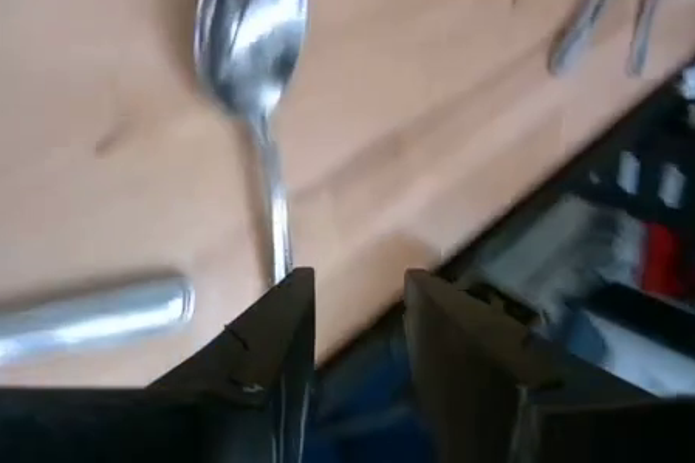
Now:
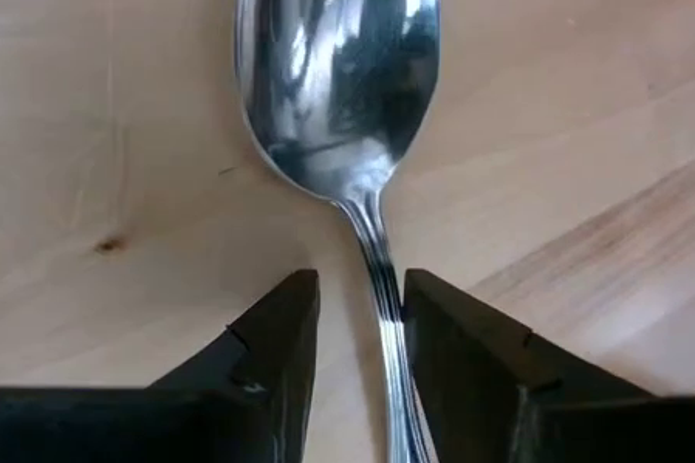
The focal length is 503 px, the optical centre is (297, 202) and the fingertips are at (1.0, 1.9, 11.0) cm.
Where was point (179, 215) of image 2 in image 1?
[150, 125]
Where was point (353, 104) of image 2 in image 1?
[259, 62]
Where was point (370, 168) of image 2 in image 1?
[266, 101]
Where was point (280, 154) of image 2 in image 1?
[216, 87]
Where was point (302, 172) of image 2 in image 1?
[231, 102]
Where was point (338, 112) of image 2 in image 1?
[247, 62]
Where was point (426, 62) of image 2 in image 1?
[297, 40]
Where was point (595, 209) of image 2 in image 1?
[388, 127]
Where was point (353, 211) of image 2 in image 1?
[254, 124]
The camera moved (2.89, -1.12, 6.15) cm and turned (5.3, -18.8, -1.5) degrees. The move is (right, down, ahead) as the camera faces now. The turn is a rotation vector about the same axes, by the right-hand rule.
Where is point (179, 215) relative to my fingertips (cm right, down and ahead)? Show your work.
In image 1: (150, 125)
Lens distortion: small
With the camera's turn undone = (150, 125) rotated by (-5.3, 18.8, 1.5) degrees = (321, 173)
Disparity in x = 321 - 179 = 142 px
Pixels from centre = 321 - 297 = 24 px
Depth = (focal length * move right - pixels from centre * move ahead) / disparity = (503 * 2.89 - 24 * 6.15) / 142 = (1453.67 - 147.6) / 142 = 1306.07 / 142 = 9.2 cm
Right of the camera = (x - centre x) * depth / focal length = (179 - 297) * 9.2 / 503 = -2.2 cm
Down from the camera = (y - centre y) * depth / focal length = (215 - 202) * 9.2 / 503 = 0.2 cm
Offset = (right, down, depth) - fingertips = (-2.2, 0.2, 9.2) - (1.0, 1.9, 11.0) = (-3.2, -1.7, -1.8) cm
Would closing now pinch that exact spot? no
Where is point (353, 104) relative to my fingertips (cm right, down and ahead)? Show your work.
In image 1: (259, 62)
Lens distortion: small
With the camera's turn undone = (259, 62) rotated by (-5.3, 18.8, 1.5) degrees = (429, 109)
Disparity in x = 429 - 353 = 76 px
Pixels from centre = 429 - 297 = 132 px
Depth = (focal length * move right - pixels from centre * move ahead) / disparity = (503 * 2.89 - 132 * 6.15) / 76 = (1453.67 - 811.8) / 76 = 641.87 / 76 = 8.4 cm
Right of the camera = (x - centre x) * depth / focal length = (353 - 297) * 8.4 / 503 = 0.9 cm
Down from the camera = (y - centre y) * depth / focal length = (104 - 202) * 8.4 / 503 = -1.6 cm
Offset = (right, down, depth) - fingertips = (0.9, -1.6, 8.4) - (1.0, 1.9, 11.0) = (-0.1, -3.5, -2.6) cm
Would closing now pinch that exact spot? no
